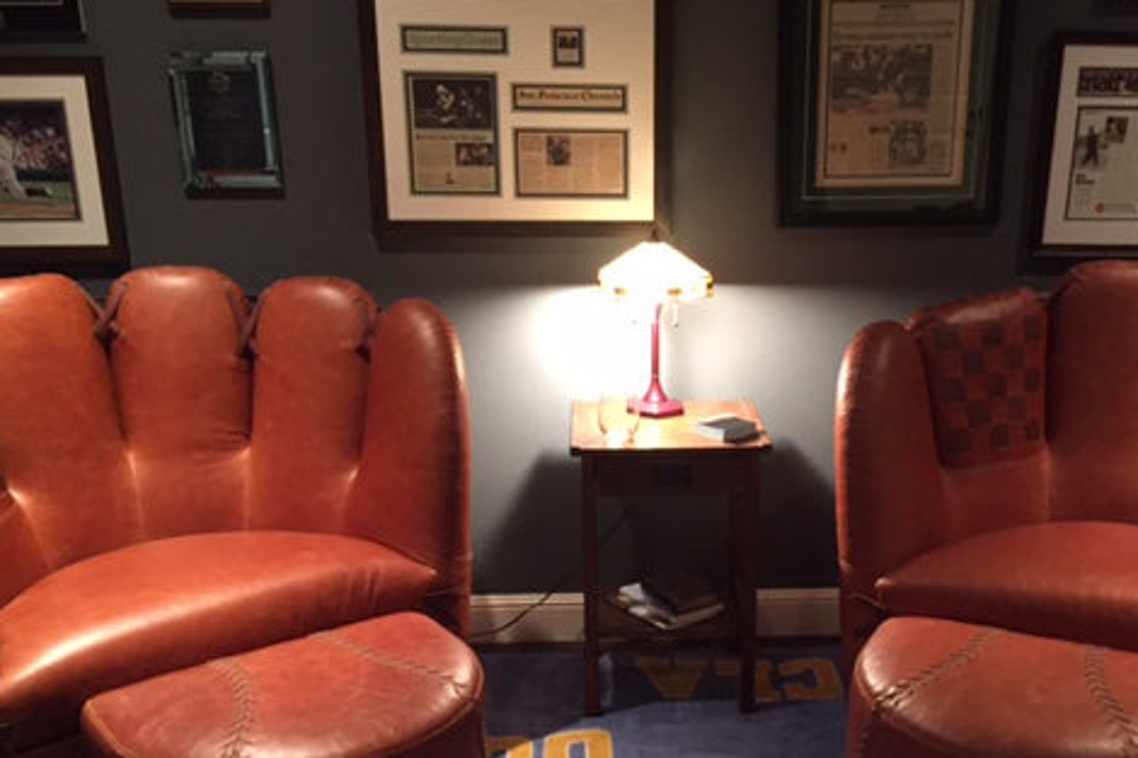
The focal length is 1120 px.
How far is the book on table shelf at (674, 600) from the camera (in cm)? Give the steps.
Opposite edges: (612, 603), (723, 601)
True size ≈ 29.5 cm
Apparent size = √((723 − 612)² + (603 − 601)²) = 111 px
Depth = focal length × true size ÷ apparent size = 1120 × 29.5 ÷ 111 = 297.7 cm
